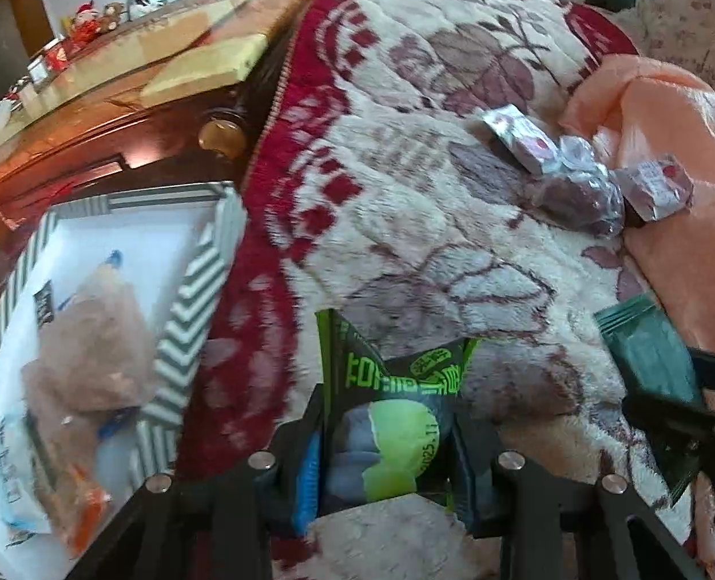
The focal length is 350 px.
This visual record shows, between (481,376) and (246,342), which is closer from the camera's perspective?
(481,376)

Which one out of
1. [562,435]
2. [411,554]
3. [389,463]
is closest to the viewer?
[389,463]

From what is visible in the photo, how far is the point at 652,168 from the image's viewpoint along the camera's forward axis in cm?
20.4

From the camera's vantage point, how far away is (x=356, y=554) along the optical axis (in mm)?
137

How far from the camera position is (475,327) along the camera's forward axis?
7.51 inches

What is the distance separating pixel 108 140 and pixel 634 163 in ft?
2.433

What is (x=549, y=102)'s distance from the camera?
1.096ft

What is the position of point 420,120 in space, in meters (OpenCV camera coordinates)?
(0.057, -0.161, 0.301)

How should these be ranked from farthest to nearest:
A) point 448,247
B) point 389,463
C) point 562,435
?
point 448,247 → point 562,435 → point 389,463

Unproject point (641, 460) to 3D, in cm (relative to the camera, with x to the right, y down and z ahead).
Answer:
(17.4, 10.5, 14.4)

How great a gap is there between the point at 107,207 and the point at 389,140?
248mm

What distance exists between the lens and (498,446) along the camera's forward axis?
0.080 m

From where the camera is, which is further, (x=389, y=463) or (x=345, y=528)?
(x=345, y=528)

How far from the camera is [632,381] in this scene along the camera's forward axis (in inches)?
4.25

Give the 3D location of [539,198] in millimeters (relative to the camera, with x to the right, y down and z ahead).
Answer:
(142, -74, 244)

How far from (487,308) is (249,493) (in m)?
0.170

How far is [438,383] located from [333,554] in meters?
0.118

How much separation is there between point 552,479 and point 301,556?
13.9cm

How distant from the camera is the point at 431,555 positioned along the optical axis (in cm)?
13.2

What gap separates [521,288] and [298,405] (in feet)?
0.496

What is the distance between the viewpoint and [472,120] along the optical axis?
0.300 m

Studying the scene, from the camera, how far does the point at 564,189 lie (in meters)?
0.224
